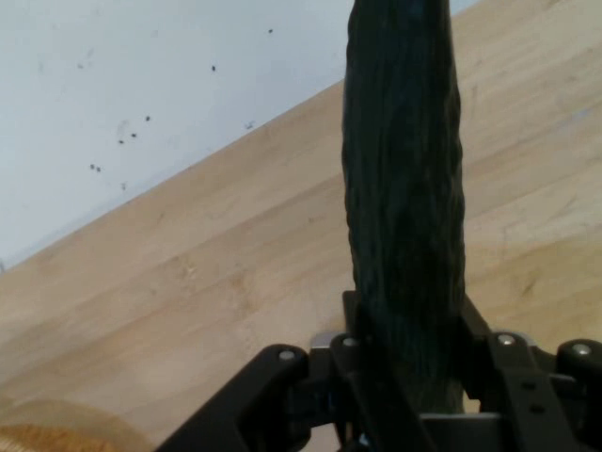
How much more distant from the viewpoint is the surface at (489, 346) than the surface at (454, 436) (centimeters)? Answer in a sentence. -> The additional distance from the camera to the surface at (489, 346), beyond the surface at (454, 436), is 2.9cm.
How much more distant from the viewpoint is the surface at (161, 89) than the surface at (578, 59) (centimeters)? Answer in a sentence. -> The additional distance from the camera to the surface at (161, 89), beyond the surface at (578, 59), is 11.4cm.
how far is it the surface at (219, 267) to the surface at (207, 207)
Answer in centimeters. Answer in a sentence. -> The distance of the surface at (219, 267) from the surface at (207, 207) is about 3.7cm.
please estimate depth for the surface at (207, 207)
Answer in centimeters. Answer in a sentence. -> Along the camera's viewing axis, the surface at (207, 207) is 33.6cm out.
The surface at (219, 267) is how far from the camera (centimeters)? Answer in a sentence. -> The distance between the lens and the surface at (219, 267) is 33.0cm.
distance the surface at (161, 89) and the surface at (454, 436)
Answer in centimeters. Answer in a sentence. -> The direct distance between the surface at (161, 89) and the surface at (454, 436) works out to 32.3cm.
